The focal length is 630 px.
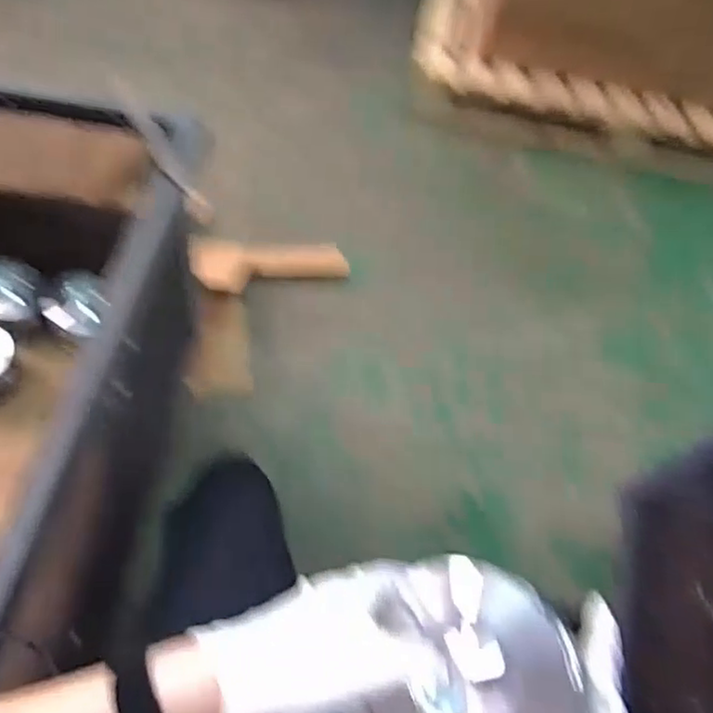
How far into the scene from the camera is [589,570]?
4.590 feet

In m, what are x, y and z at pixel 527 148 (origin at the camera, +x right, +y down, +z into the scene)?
(0.538, -0.669, 2.041)

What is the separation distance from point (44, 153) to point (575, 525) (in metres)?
1.415

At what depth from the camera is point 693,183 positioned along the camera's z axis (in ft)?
6.255

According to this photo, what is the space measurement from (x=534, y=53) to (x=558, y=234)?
60.1 cm

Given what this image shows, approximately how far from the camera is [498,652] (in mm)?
396

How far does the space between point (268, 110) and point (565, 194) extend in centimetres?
111.6

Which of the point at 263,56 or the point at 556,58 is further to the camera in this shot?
the point at 263,56

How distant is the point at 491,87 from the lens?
1865mm

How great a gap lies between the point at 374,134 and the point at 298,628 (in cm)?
215.9

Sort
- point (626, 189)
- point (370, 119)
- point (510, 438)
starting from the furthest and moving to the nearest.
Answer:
point (370, 119) → point (626, 189) → point (510, 438)

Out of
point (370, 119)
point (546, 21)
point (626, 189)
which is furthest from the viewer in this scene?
point (370, 119)

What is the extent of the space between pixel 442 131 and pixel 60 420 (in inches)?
74.21

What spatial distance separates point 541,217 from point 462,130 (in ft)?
1.279

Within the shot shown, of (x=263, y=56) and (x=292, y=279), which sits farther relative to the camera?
(x=263, y=56)

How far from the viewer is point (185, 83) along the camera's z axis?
2.373 metres

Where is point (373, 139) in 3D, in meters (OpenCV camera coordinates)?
(0.059, -0.799, 2.287)

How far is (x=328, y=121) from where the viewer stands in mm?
2313

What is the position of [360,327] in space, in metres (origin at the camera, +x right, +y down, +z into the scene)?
(0.006, -0.075, 1.551)

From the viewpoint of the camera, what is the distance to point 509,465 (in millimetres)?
1456

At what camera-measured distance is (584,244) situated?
2.144 m

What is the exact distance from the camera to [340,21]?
2.369m

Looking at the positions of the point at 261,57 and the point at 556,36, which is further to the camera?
the point at 261,57
